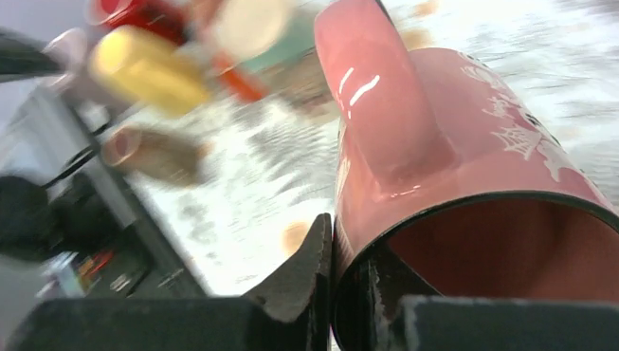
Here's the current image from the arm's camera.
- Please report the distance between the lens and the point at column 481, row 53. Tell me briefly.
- Depth: 15.1 inches.
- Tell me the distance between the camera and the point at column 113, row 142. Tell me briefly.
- It's about 18.1 inches away.
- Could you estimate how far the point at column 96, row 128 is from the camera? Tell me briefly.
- It's 24.3 inches away.
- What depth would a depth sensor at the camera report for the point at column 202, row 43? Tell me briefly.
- It's about 21.9 inches away.
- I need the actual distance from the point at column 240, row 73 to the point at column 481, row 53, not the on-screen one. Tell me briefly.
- Estimated: 9.9 inches.
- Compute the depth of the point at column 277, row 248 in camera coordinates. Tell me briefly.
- Looks like 17.3 inches.
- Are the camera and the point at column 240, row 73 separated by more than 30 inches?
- no
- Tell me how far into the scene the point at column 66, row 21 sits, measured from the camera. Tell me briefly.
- About 26.1 inches from the camera.
